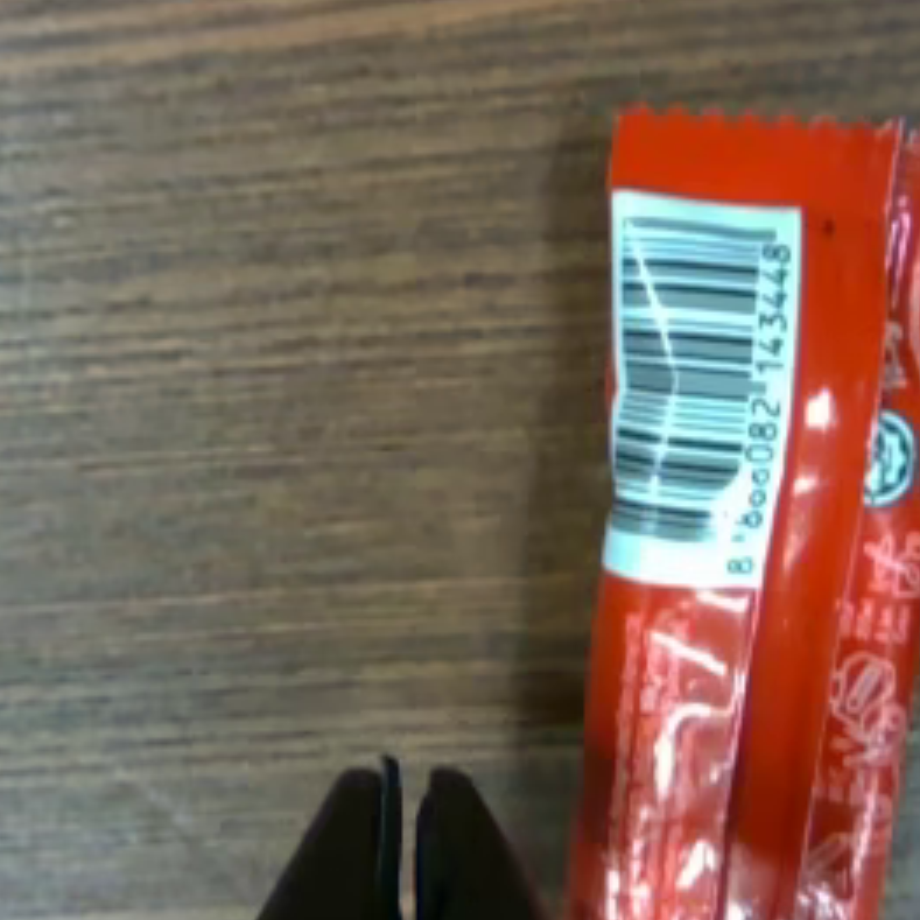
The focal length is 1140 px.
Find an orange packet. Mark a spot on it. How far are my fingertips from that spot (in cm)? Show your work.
Where the fingertips would meet: at (402, 824), depth ≈ 9.5 cm
Orange packet: at (746, 197), depth ≈ 9.1 cm
Forward = object depth - fingertip depth = 9.1 - 9.5 = -0.4 cm
Right of the fingertips ≈ 2.8 cm
Down from the fingertips ≈ -5.2 cm
Straight-line distance = √(forward² + right² + down²) = √((-0.4)² + 2.8² + (-5.2)²) = 5.9 cm
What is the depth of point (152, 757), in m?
0.114
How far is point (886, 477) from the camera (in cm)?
9.5
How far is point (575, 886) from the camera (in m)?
0.103
